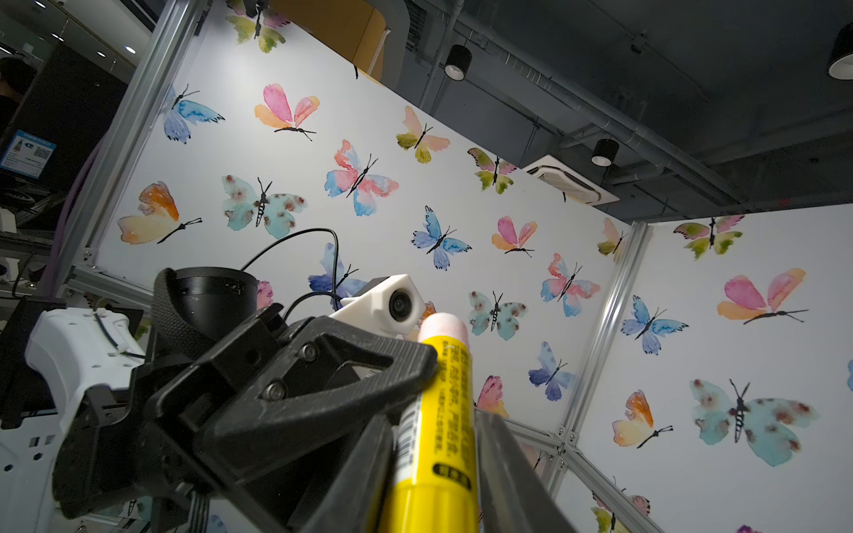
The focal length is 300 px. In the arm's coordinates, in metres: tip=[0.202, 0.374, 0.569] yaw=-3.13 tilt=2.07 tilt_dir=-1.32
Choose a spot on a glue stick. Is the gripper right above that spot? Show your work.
Glue stick: at (431, 502)
Going straight down, the gripper lands at: (430, 434)
Gap right in the picture ≈ 0.000 m
Gap up in the picture ≈ -0.031 m
Picture right, in the arm's axes = (cos(yaw), sin(yaw)) = (cos(-3.13), sin(-3.13)) = (-1.000, -0.012)
Picture up, in the arm's axes = (-sin(yaw), cos(yaw)) = (0.012, -1.000)
Move = gap right * picture right + gap up * picture up = 0.000 * (-1.000, -0.012) + (-0.031) * (0.012, -1.000) = (0.000, 0.031) m
Target = tip + move = (0.202, 0.374) + (0.000, 0.031) = (0.202, 0.405) m
Length of the move = sqrt(0.000^2 + 0.031^2) = 0.031 m
Lined up (within 0.02 m)? 0.031 >= 0.02, so no
